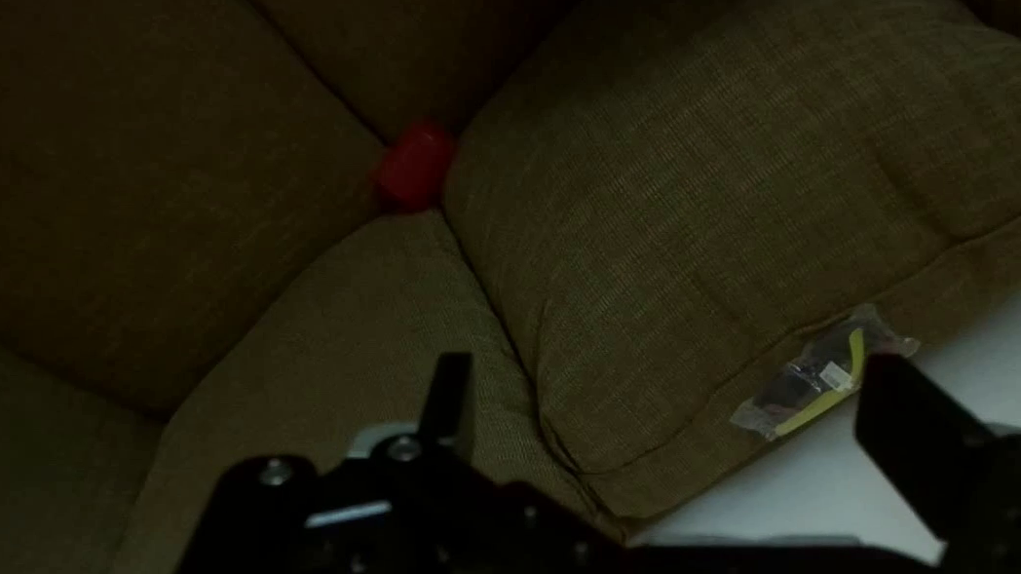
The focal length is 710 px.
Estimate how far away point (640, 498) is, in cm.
69.1
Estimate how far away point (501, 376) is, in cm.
72.8
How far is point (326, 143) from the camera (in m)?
0.831
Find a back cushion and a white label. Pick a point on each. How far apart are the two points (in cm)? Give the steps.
Back cushion: pixel (773, 149), depth ≈ 58.9 cm
White label: pixel (833, 376), depth ≈ 61.8 cm
Gap in the image plane ≈ 20.0 cm
Depth gap = 61.8 - 58.9 = 2.9 cm
Total distance = √(gap in the image plane² + depth gap²) = √(20.0² + 2.9²) = 20.2 cm
